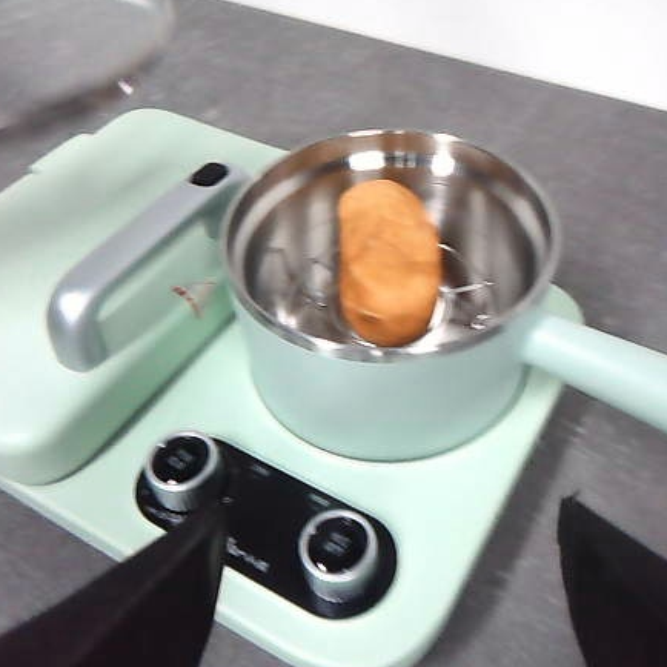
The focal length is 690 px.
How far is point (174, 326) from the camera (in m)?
0.362
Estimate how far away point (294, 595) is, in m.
0.298
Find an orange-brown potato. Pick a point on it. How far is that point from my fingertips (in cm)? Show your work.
Where the fingertips would meet: pixel (394, 524), depth ≈ 12.3 cm
Orange-brown potato: pixel (388, 260), depth ≈ 31.6 cm
Forward = object depth - fingertip depth = 31.6 - 12.3 = 19.3 cm
Right of the fingertips ≈ -0.1 cm
Down from the fingertips ≈ -7.4 cm
Total distance = sqrt(forward^2 + right^2 + down^2) = sqrt(19.3^2 + (-0.1)^2 + (-7.4)^2) = 20.7 cm
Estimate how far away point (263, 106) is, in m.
0.654
